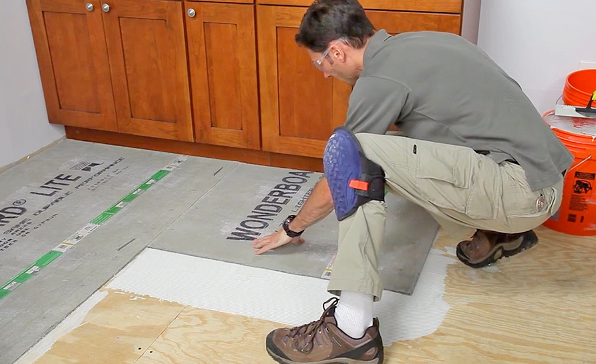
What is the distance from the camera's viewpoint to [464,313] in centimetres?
179

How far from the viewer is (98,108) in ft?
9.67

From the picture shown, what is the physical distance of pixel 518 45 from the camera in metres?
2.42

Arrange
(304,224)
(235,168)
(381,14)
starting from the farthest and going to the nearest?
(235,168) > (381,14) > (304,224)

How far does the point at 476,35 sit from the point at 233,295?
4.78ft

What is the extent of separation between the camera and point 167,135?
2.86 m

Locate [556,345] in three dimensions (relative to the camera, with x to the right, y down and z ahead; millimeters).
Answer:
(683, 432, 1649)

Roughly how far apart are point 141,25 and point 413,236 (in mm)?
1474

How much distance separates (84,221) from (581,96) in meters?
1.85

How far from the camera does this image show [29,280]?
2.00 m

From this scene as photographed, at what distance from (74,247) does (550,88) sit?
1.88 m

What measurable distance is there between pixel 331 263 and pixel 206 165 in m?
0.99

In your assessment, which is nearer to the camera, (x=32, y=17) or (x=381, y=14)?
(x=381, y=14)

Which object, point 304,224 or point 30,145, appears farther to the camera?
point 30,145

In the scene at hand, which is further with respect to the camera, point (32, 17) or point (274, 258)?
point (32, 17)

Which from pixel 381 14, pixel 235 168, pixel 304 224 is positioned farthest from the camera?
pixel 235 168

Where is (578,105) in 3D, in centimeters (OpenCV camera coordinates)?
(98, -27, 218)

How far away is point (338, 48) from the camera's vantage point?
1.63 meters

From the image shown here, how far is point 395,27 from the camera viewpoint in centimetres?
230

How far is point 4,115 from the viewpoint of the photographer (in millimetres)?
2818

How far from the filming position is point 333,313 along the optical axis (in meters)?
1.58

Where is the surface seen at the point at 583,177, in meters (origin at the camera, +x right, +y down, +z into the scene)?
(0.97, -0.01, 2.11)

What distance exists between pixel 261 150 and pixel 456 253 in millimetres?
1030
